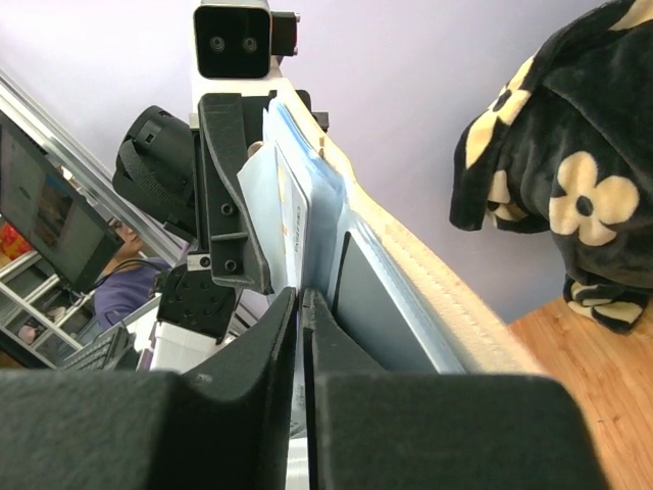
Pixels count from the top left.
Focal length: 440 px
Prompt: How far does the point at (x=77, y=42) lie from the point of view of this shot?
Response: 591 millimetres, roughly.

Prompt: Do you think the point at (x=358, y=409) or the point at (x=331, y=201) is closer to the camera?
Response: The point at (x=358, y=409) is closer to the camera.

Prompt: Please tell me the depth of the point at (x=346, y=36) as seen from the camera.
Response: I'd say 559 millimetres.

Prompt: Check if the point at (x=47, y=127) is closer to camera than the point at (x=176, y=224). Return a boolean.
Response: False

